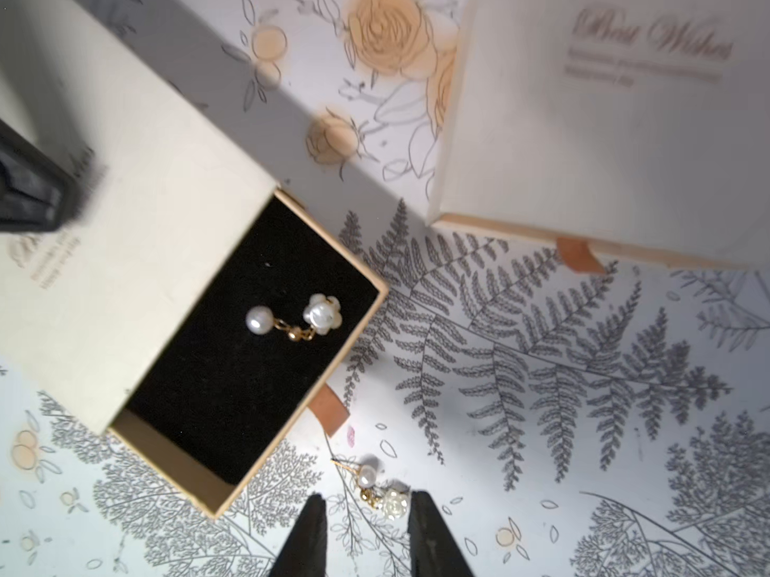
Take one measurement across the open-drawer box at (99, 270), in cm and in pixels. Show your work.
Real size: about 9.1 cm
Edges: (16, 366), (220, 132)
Size in the image = sqrt((220 - 16)^2 + (366 - 132)^2) = 310 px
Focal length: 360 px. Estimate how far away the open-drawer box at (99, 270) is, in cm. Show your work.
Depth = focal length * real size / size in the image = 360 * 9.1 / 310 = 10.6 cm
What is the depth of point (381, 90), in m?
0.128
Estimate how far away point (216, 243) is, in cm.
10.0
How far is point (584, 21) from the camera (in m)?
0.091
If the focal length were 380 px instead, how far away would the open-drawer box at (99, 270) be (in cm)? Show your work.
Depth = focal length * real size / size in the image = 380 * 9.1 / 310 = 11.2 cm
